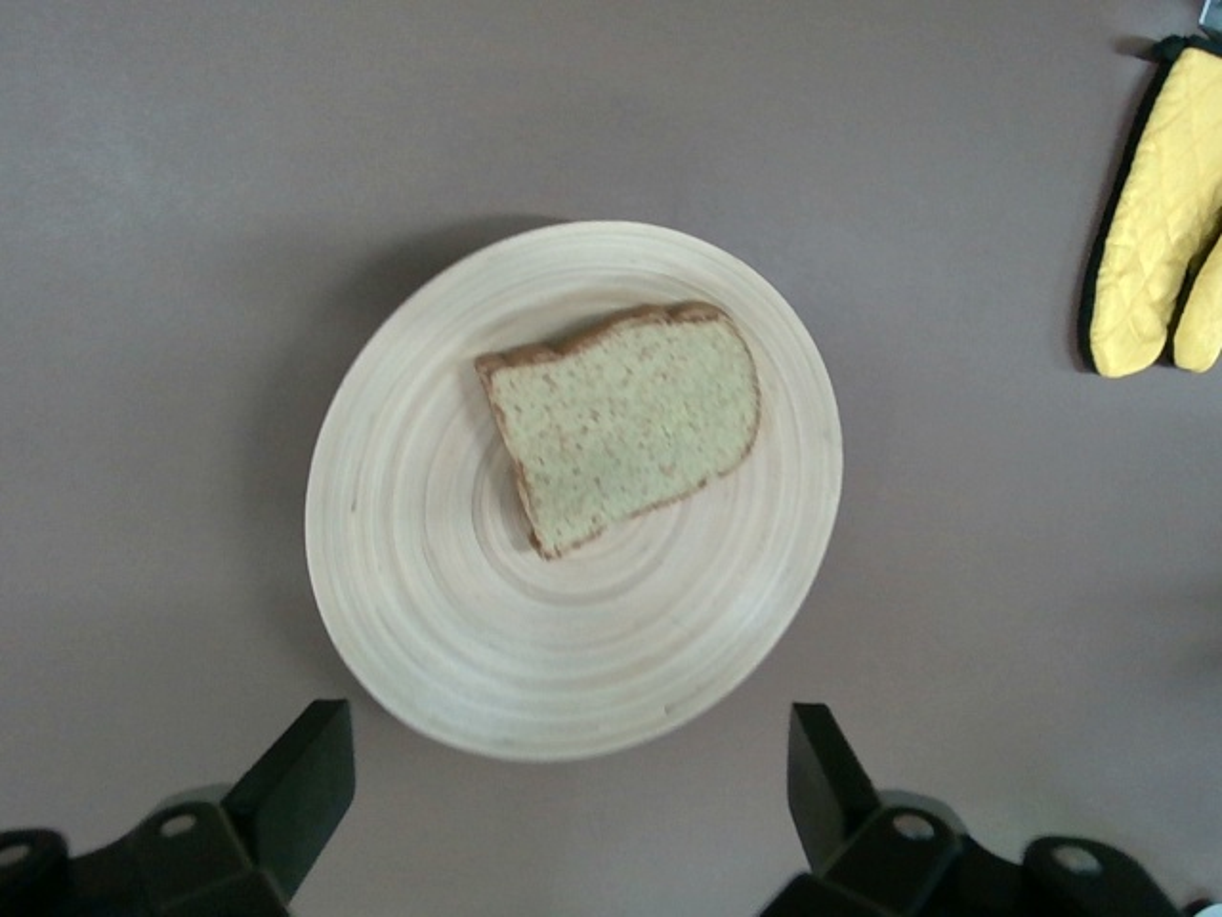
**Which way must the camera pan, left or right, for the plate located at (422, 574) to arrive at the middle of the frame?**
Left

**Relative to the plate located at (422, 574), is steering to the left a move toward or away from it?**
Toward

